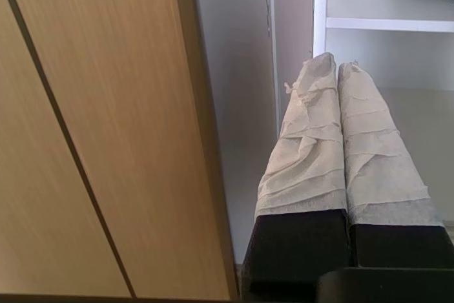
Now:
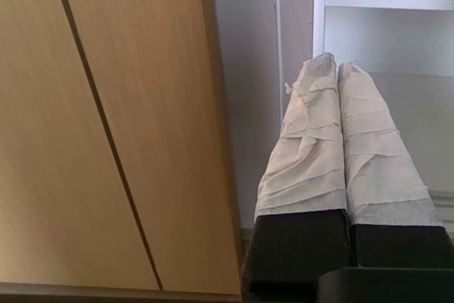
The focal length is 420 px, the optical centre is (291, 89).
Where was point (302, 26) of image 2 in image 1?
[301, 54]
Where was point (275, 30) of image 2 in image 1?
[271, 58]
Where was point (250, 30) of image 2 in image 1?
[243, 59]
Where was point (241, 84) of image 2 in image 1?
[234, 116]
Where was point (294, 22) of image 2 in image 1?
[292, 50]
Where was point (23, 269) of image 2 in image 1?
out of view
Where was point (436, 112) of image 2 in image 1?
[444, 130]
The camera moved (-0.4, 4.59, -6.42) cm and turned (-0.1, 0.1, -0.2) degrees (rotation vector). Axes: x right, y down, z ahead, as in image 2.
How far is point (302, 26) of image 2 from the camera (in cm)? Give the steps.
Match in image 1: (301, 54)
Lens distortion: small
Without the rotation = (301, 54) rotated by (0.1, -0.1, 0.2) degrees = (300, 53)
Shift in y = 53 - 26 = 27 px
Pixels from centre = 53 - 89 = -36 px
Depth = (focal length × move down - pixels from centre × move ahead) / shift = (420 × 4.59 - (-36) × (-6.42)) / 27 = (1927.8 - 231.12) / 27 = 1696.68 / 27 = 62.8 cm
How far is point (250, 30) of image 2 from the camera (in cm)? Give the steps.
Match in image 1: (243, 59)
Lens distortion: small
Without the rotation = (243, 59) rotated by (0.1, -0.1, 0.2) degrees = (242, 58)
Shift in y = 58 - 30 = 28 px
Pixels from centre = 58 - 89 = -31 px
Depth = (focal length × move down - pixels from centre × move ahead) / shift = (420 × 4.59 - (-31) × (-6.42)) / 28 = (1927.8 - 199.02) / 28 = 1728.78 / 28 = 61.7 cm
